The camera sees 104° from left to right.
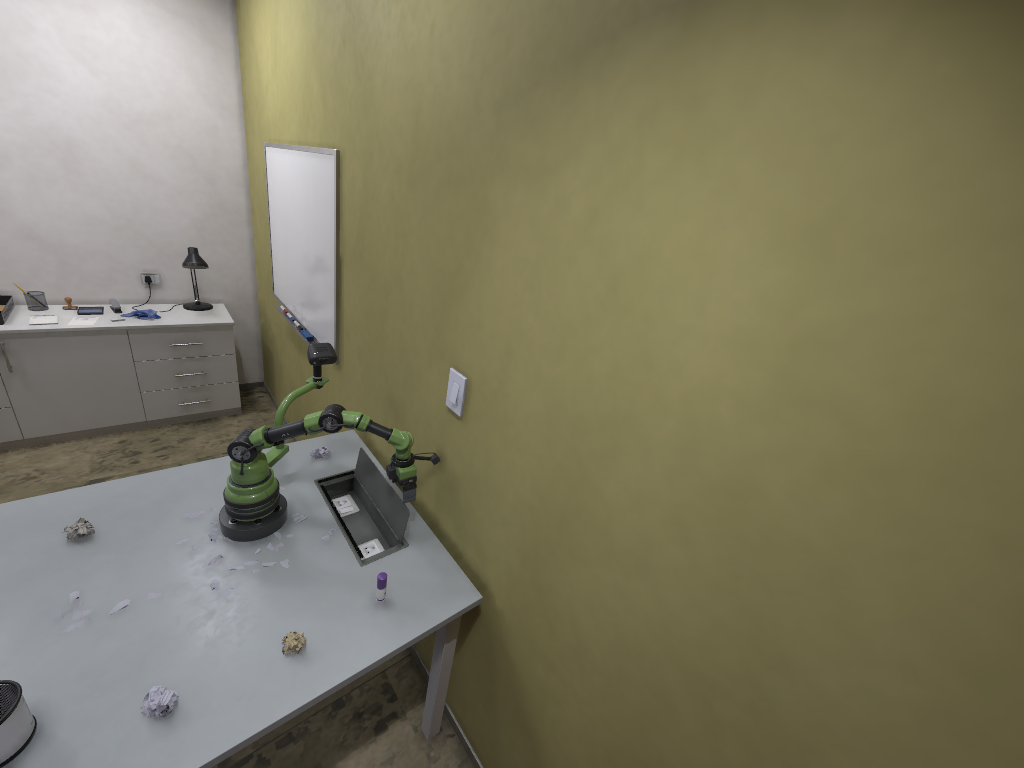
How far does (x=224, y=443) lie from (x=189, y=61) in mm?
2349

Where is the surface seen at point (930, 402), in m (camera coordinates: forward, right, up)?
(0.439, 0.457, -0.020)

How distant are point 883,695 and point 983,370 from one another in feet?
1.372

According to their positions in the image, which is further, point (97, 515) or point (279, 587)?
point (97, 515)

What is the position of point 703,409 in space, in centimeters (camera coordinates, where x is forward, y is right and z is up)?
(62.8, 29.9, -4.0)

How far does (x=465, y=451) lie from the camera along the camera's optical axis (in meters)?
1.170

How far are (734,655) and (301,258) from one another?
2.319 m

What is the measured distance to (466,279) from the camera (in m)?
1.050

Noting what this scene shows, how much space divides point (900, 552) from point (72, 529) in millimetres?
1755

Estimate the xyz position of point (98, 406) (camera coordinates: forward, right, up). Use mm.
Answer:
(2460, -2530, -138)

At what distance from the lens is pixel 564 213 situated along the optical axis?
779 millimetres

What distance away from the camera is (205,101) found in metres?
2.523

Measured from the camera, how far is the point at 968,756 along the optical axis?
0.456 meters

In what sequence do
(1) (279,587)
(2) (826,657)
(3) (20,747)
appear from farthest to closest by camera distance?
(1) (279,587) → (3) (20,747) → (2) (826,657)

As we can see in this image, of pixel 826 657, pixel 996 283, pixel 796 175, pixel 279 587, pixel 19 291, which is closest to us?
pixel 996 283

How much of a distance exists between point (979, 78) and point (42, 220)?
12.263 ft

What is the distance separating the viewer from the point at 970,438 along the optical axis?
421 millimetres

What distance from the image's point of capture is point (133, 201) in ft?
8.219

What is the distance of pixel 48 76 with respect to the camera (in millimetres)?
2118

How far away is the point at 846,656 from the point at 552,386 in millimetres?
604

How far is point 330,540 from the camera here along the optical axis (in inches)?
48.72

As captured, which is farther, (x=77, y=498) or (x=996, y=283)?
(x=77, y=498)

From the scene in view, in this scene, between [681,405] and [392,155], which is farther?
[392,155]
